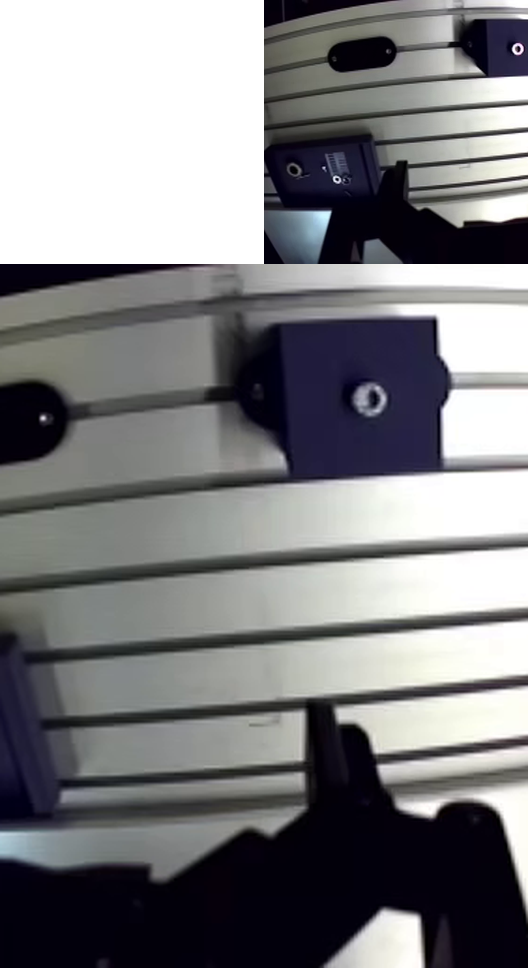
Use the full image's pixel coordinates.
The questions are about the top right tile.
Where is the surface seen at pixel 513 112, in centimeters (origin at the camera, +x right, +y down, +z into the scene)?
(19.3, -3.4, 41.3)

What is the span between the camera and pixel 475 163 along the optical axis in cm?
45.7

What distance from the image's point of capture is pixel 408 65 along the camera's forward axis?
1.304 feet

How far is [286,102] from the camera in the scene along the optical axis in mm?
435

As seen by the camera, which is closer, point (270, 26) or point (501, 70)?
point (501, 70)

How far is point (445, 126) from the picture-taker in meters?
0.434

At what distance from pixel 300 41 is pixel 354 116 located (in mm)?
152

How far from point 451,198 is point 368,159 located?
17.8 cm

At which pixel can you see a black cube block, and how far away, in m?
[503,32], 0.299 m

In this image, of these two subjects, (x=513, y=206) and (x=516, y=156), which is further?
(x=513, y=206)

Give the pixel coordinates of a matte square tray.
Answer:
(316,184)

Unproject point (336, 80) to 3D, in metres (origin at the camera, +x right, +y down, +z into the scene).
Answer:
(-0.094, -0.081, 0.414)

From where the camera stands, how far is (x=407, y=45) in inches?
15.11

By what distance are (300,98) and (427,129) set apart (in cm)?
21.9

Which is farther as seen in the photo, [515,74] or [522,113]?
[522,113]

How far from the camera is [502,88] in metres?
0.398

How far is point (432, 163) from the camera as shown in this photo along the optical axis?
0.469 meters

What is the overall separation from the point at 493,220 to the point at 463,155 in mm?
169

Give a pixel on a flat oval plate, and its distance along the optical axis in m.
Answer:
(361, 55), 0.383 m

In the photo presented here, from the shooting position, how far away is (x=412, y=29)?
0.374m

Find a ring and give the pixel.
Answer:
(293, 168)
